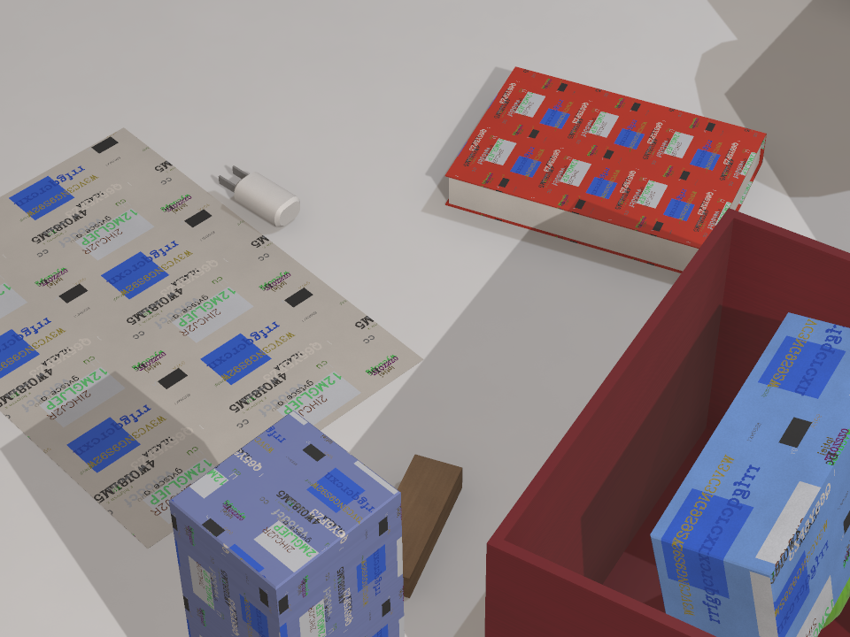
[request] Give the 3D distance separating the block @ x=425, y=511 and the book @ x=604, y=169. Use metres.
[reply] 0.30
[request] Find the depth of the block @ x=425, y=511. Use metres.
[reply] 1.16
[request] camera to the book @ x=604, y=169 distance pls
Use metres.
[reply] 1.35
